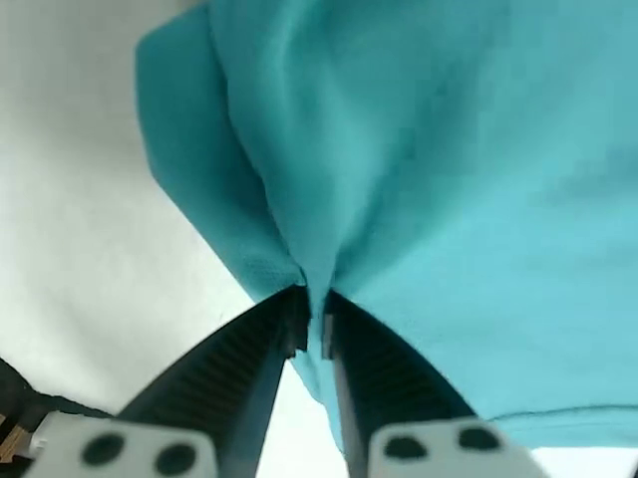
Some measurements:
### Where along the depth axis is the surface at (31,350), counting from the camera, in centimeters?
21.4cm.

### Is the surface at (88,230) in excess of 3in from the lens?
Yes.

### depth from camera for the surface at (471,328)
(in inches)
6.2in.

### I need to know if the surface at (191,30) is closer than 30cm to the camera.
Yes.

